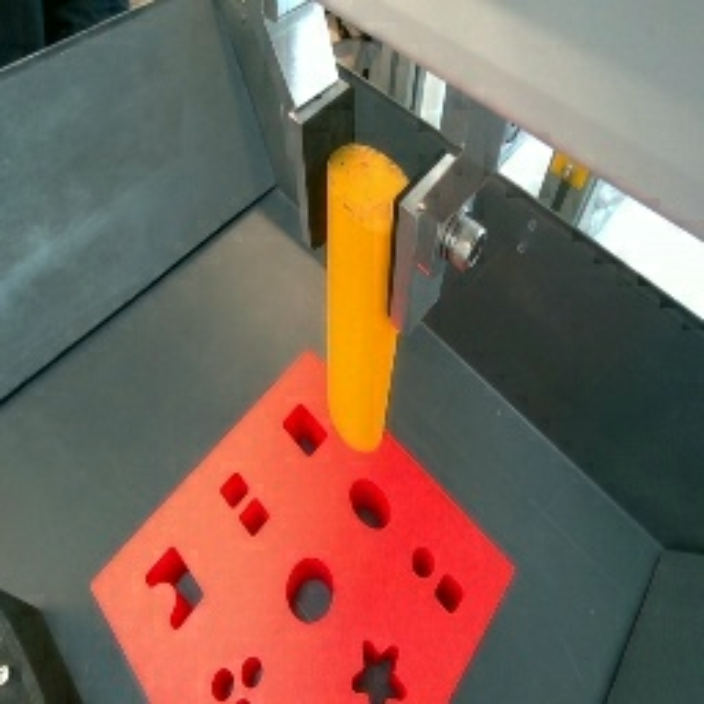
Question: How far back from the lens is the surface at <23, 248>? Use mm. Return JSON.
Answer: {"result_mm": 442}

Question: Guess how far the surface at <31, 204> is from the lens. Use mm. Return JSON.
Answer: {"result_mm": 446}

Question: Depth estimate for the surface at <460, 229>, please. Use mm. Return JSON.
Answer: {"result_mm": 114}

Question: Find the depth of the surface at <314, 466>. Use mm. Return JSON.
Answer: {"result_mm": 363}

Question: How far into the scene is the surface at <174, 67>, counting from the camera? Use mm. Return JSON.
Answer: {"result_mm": 514}

